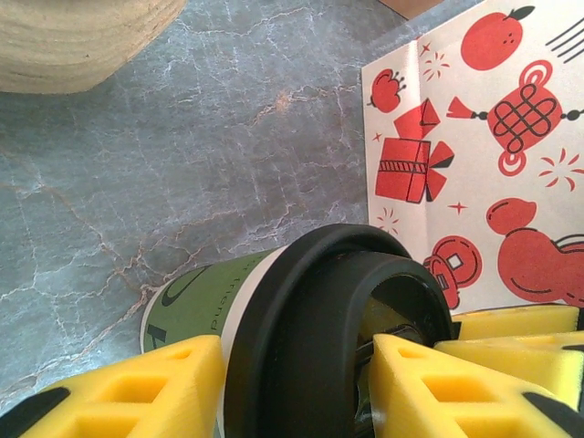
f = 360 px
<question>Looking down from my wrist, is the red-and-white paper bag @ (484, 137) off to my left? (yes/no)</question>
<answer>No.</answer>
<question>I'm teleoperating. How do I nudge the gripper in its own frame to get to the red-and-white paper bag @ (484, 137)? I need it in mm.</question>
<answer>119 to the right, 21 up, 155 forward</answer>
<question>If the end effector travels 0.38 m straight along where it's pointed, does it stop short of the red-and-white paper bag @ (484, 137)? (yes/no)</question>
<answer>No.</answer>
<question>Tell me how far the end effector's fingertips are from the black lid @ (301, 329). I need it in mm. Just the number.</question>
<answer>17</answer>
